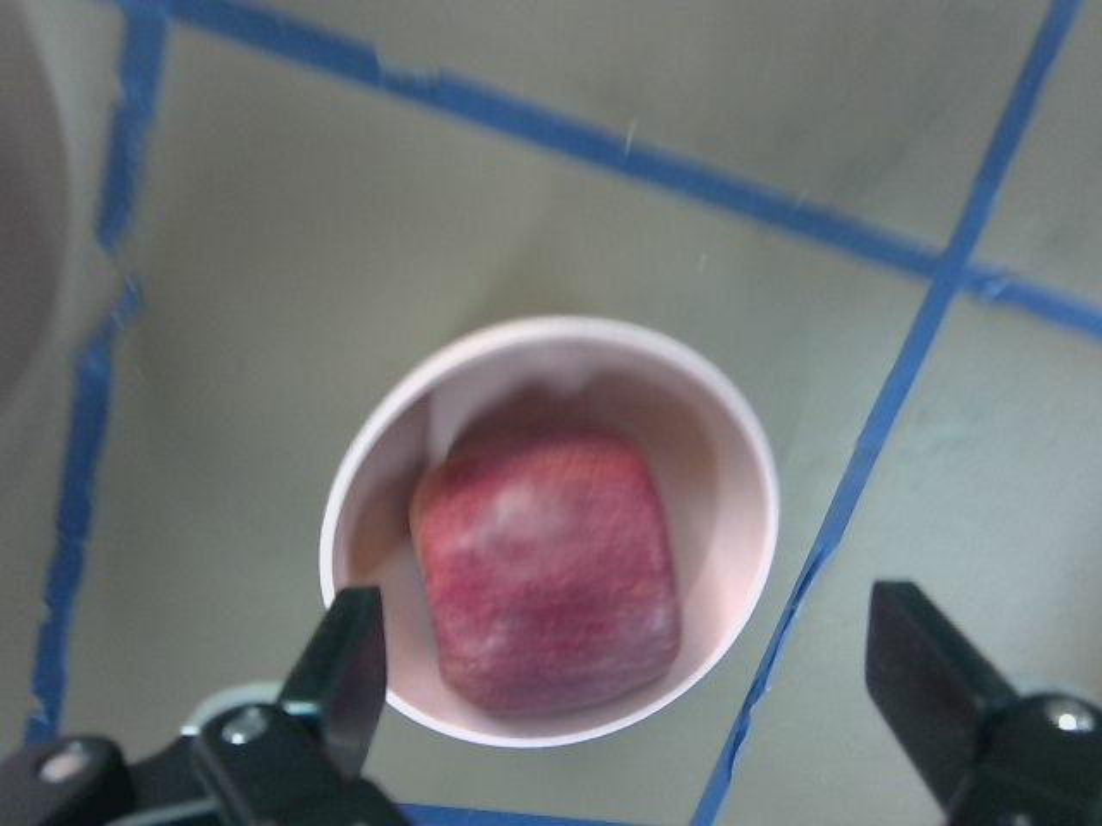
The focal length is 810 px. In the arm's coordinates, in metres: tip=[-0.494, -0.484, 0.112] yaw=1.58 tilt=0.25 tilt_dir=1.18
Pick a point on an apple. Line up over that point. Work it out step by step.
Apple: pixel (538, 529)
Going straight down, the gripper lands at: (581, 526)
Gap right in the picture ≈ -0.010 m
Gap up in the picture ≈ 0.000 m
Picture right, in the arm's axes = (cos(yaw), sin(yaw)) = (cos(1.58), sin(1.58)) = (-0.009, 1.000)
Picture up, in the arm's axes = (-sin(yaw), cos(yaw)) = (-1.000, -0.009)
Move = gap right × picture right + gap up × picture up = -0.010 × (-0.009, 1.000) + 0.000 × (-1.000, -0.009) = (0.000, -0.010) m
New position = tip + move = (-0.494, -0.484) + (0.000, -0.010) = (-0.494, -0.494) m
Distance to move = √(0.000² + (-0.010)²) = 0.010 m
Lined up to begin with (within 0.02 m)? 0.010 < 0.02, so yes
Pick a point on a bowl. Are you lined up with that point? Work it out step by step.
Bowl: pixel (622, 377)
Going straight down, the gripper lands at: (581, 526)
Gap right in the picture ≈ 0.024 m
Gap up in the picture ≈ 0.023 m
Picture right, in the arm's axes = (cos(yaw), sin(yaw)) = (cos(1.58), sin(1.58)) = (-0.009, 1.000)
Picture up, in the arm's axes = (-sin(yaw), cos(yaw)) = (-1.000, -0.009)
Move = gap right × picture right + gap up × picture up = 0.024 × (-0.009, 1.000) + 0.023 × (-1.000, -0.009) = (-0.023, 0.024) m
New position = tip + move = (-0.494, -0.484) + (-0.023, 0.024) = (-0.517, -0.460) m
Distance to move = √((-0.023)² + 0.024²) = 0.033 m
Lined up (within 0.02 m)? 0.033 ≥ 0.02, so no
